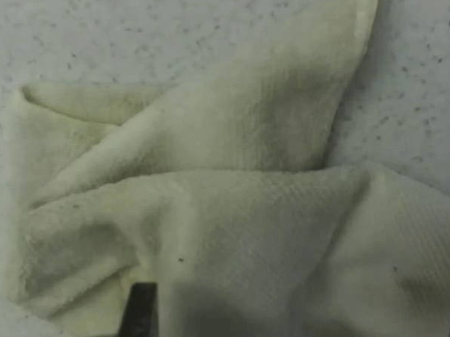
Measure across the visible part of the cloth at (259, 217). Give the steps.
True size ≈ 14.9 cm
Edge pixels: (12, 299), (395, 173)
Size in pixels = √((395 - 12)² + (299 - 173)²) = 403 px
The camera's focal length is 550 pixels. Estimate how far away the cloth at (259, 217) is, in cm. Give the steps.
Distance from the camera = focal length × true size / size in pixels = 550 × 14.9 / 403 = 20.3 cm
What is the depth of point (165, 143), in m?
0.184
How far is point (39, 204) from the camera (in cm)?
20.7
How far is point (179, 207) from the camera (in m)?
0.172
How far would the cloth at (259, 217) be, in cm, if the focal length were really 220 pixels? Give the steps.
Distance from the camera = focal length × true size / size in pixels = 220 × 14.9 / 403 = 8.1 cm
